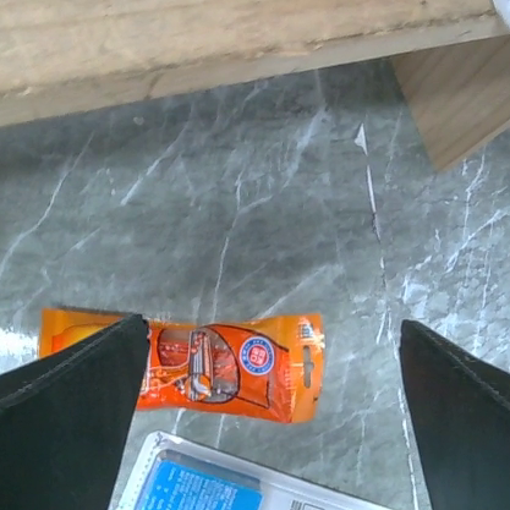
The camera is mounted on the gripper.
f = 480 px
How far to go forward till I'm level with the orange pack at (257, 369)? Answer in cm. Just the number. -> 7.0
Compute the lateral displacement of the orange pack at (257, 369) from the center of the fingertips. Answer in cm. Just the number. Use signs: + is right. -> -1.8
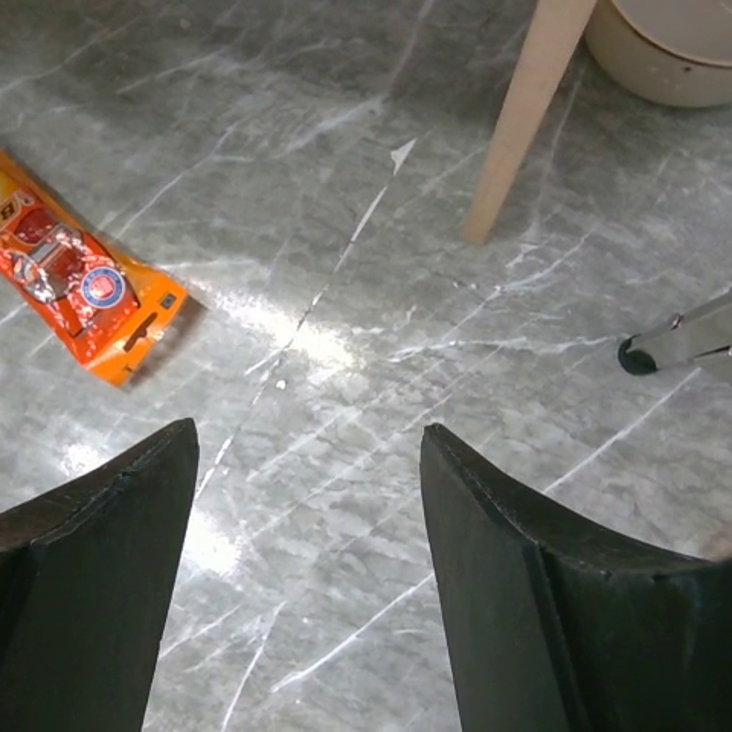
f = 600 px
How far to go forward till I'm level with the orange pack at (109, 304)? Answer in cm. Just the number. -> 17.4
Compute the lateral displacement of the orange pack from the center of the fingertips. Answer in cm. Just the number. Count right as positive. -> -12.6
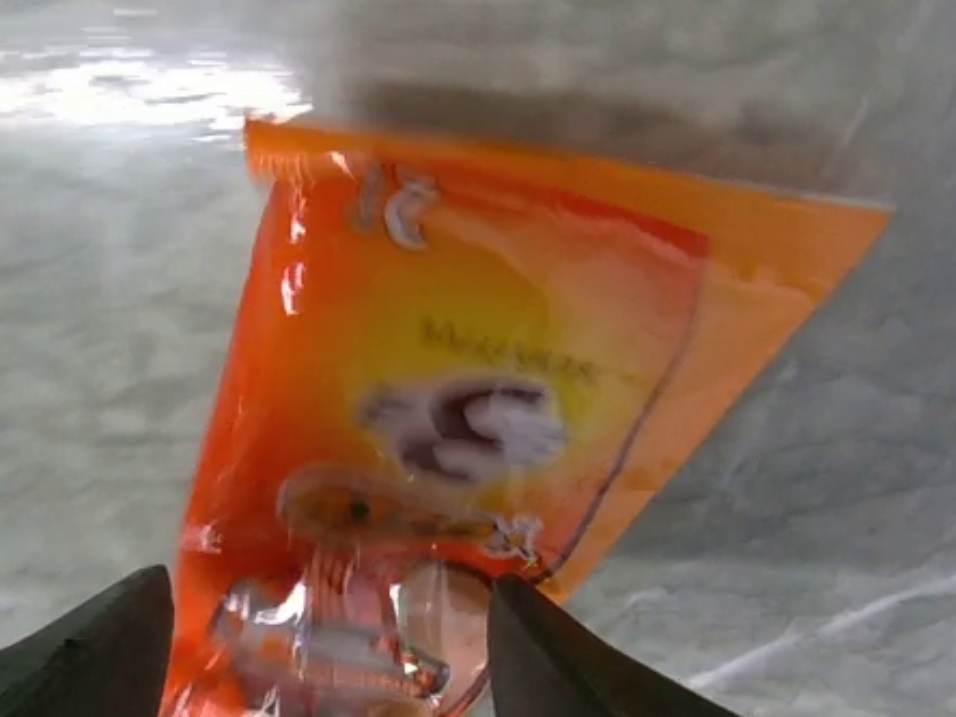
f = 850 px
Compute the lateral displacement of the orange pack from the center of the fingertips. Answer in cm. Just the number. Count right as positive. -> 2.3
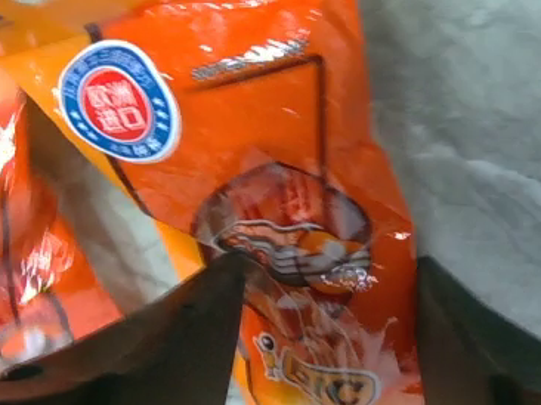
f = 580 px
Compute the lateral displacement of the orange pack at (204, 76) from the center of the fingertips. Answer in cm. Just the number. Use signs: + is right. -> -1.9
